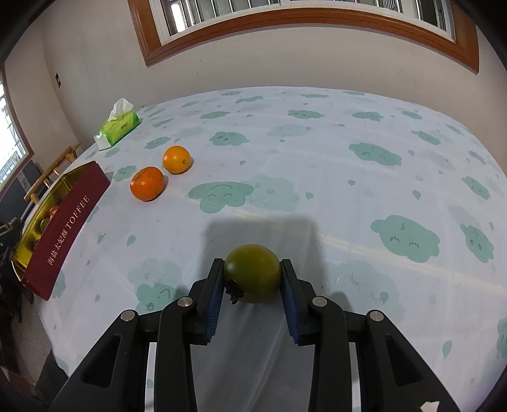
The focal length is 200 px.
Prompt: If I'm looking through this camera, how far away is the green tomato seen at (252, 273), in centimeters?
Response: It's about 10.0 centimeters away.

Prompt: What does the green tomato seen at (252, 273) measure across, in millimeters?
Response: roughly 32 millimeters

